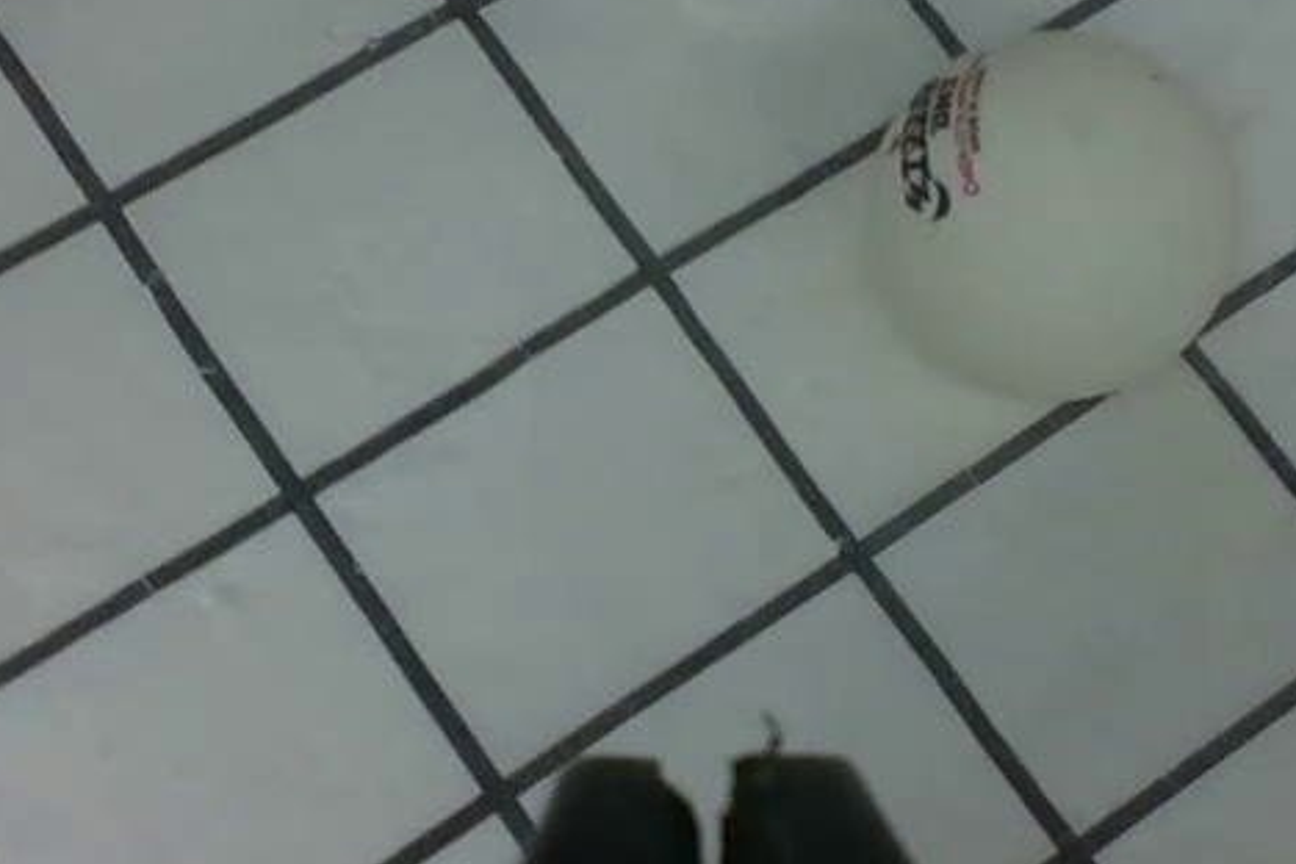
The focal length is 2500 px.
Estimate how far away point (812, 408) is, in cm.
28.3
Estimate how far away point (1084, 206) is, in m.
0.255
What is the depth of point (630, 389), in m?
0.281
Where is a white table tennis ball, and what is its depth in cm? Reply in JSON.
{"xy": [1048, 209], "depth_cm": 25.5}
